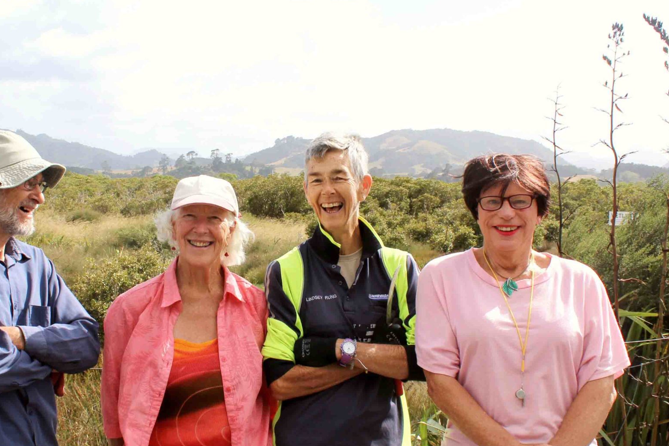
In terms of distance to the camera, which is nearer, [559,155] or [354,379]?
[354,379]

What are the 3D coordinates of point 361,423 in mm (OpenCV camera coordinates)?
(88, 704, 2267)

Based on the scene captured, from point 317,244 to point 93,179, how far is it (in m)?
39.3

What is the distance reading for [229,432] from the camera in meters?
2.24

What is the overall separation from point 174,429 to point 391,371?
0.80 metres

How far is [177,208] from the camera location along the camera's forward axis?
7.70 feet

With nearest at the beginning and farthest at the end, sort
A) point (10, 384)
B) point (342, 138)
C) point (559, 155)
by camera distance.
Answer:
point (10, 384) → point (342, 138) → point (559, 155)

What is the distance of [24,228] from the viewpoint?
225cm

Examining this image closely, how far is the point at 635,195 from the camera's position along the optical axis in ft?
14.0

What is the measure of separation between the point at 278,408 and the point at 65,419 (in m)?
3.21

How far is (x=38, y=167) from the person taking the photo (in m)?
2.23

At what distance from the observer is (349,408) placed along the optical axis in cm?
227

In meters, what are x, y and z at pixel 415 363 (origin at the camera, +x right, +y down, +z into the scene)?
(0.28, 0.49, 2.27)

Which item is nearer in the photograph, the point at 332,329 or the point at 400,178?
the point at 332,329

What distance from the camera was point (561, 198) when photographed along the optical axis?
9.89 ft

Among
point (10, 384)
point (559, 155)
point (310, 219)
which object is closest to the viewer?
point (10, 384)

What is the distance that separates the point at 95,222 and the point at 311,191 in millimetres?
18436

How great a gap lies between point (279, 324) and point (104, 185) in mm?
33714

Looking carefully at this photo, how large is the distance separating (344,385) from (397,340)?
0.82 feet

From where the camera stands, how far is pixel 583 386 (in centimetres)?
212

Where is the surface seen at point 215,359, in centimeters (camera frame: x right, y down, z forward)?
(-43, 49, 227)

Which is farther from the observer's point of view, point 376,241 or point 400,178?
point 400,178

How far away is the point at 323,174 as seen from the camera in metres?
2.36
